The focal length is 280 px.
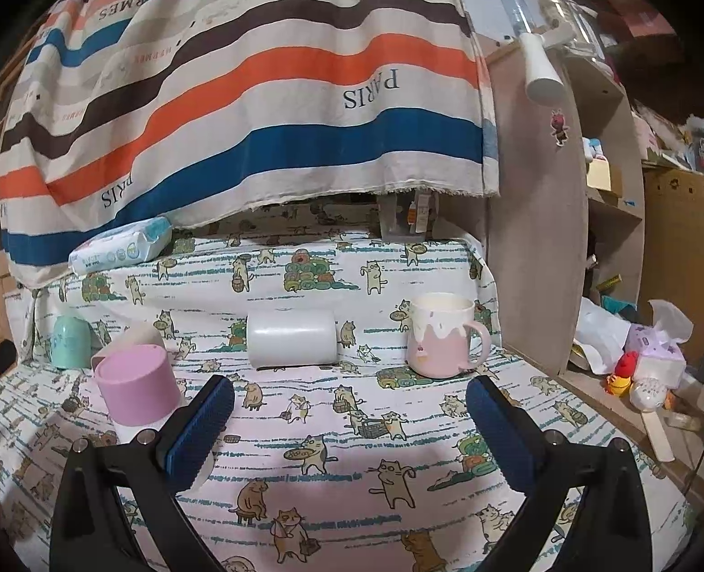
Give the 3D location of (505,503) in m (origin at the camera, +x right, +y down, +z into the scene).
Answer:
(0.115, 0.160, 0.136)

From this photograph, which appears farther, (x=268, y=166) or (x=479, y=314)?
(x=479, y=314)

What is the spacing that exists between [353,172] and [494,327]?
0.345 metres

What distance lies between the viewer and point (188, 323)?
39.2cm

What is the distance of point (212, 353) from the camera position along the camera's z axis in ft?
1.278

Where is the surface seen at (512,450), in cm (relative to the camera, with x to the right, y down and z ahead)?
(5.0, 5.0, 6.5)

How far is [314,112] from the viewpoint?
0.348m

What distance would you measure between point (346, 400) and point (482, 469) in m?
0.162

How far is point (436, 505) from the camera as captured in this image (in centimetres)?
14.9

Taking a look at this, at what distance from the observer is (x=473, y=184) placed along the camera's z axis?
1.221 ft

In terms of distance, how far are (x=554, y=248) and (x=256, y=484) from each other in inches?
16.52

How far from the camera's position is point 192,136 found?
0.357 meters

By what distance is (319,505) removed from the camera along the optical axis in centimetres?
15.3

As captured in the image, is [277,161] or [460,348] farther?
[277,161]

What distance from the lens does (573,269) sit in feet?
0.876

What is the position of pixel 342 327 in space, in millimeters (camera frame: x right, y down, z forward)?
(-15, 64, 428)

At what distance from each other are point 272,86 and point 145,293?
37.0 cm

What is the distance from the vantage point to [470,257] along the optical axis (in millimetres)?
458

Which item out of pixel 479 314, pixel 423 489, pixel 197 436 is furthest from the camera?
pixel 479 314

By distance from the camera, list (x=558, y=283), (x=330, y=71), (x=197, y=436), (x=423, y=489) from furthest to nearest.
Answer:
1. (x=330, y=71)
2. (x=558, y=283)
3. (x=423, y=489)
4. (x=197, y=436)

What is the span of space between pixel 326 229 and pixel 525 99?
0.413 m

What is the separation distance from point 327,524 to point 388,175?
1.262 ft
